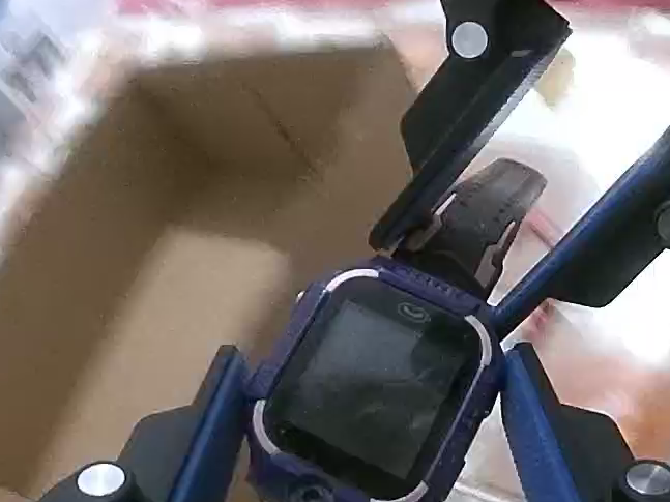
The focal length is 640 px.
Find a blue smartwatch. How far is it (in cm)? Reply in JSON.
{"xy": [381, 378], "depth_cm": 11.4}
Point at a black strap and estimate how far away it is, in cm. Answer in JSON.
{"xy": [462, 247], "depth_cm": 13.8}
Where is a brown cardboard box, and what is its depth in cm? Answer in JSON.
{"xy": [220, 182], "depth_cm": 47.1}
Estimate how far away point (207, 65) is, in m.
0.354
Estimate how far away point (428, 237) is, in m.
0.138
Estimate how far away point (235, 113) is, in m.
0.386
